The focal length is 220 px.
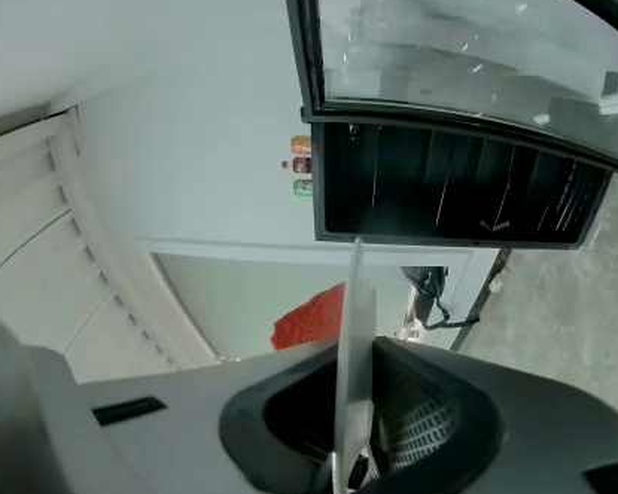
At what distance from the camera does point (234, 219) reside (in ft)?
3.849

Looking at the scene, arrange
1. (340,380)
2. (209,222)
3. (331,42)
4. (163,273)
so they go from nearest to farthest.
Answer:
(340,380) < (331,42) < (209,222) < (163,273)

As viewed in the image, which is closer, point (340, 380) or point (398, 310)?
point (340, 380)

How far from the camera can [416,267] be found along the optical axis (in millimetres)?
1240

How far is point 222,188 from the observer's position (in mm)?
1064

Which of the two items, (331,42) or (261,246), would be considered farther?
(261,246)

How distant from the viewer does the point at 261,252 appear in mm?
1303

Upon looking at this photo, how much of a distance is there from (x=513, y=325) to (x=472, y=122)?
1257mm

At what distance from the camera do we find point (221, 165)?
0.987m

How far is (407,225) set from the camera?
664 millimetres

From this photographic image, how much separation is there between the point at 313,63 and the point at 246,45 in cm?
52.2

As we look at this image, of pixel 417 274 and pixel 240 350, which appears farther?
pixel 240 350

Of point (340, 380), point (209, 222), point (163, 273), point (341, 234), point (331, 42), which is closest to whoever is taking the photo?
point (340, 380)

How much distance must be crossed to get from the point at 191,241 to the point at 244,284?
1.623 ft

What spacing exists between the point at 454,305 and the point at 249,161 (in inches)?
59.37

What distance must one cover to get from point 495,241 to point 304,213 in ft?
2.673

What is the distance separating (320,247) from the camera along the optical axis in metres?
1.205

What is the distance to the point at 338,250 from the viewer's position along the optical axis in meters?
1.202

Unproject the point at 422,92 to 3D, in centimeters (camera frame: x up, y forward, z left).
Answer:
(34.1, 38.2, -23.1)

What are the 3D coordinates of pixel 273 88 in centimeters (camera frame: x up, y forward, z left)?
(57.4, 73.6, 15.9)

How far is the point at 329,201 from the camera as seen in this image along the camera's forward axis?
66.8 centimetres

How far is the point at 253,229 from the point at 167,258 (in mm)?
975

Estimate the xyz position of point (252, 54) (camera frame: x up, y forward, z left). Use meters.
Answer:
(0.674, 0.665, 0.244)
